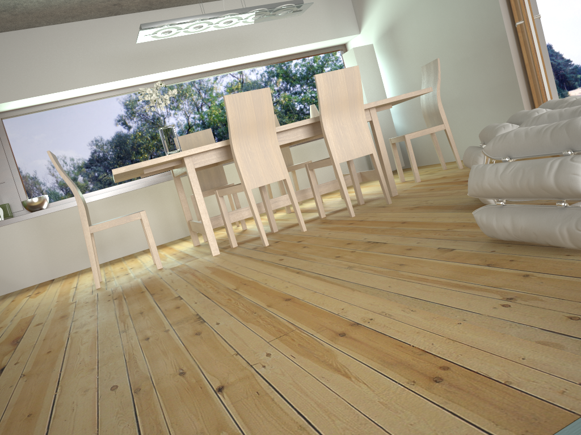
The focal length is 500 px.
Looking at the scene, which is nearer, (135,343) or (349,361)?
(349,361)

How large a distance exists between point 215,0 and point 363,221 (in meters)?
3.67

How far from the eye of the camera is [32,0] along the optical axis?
439 cm

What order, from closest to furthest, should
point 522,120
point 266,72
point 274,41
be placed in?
point 522,120 < point 274,41 < point 266,72

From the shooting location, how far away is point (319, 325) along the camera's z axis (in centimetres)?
154

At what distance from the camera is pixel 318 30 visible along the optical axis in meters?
6.14

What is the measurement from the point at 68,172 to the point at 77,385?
4.32 meters

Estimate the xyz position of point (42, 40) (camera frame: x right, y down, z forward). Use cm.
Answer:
(-248, -162, 502)

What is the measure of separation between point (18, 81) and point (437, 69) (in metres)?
4.01

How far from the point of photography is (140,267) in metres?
4.02

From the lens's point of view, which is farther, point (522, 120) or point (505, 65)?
point (505, 65)

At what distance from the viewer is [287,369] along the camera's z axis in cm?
128

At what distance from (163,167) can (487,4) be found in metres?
3.19

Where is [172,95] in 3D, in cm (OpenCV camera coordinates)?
(-92, -84, 393)

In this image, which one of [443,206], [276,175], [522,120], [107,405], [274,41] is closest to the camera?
[107,405]

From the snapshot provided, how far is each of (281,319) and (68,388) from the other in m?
0.72

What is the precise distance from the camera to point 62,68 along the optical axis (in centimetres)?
508

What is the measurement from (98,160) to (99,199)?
2.03 feet

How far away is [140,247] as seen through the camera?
5.32 meters

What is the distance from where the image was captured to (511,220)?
173 cm

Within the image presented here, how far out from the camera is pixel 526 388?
912 millimetres

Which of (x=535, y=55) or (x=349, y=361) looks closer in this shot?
(x=349, y=361)

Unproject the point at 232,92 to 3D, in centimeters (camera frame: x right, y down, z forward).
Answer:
(-71, -135, 617)
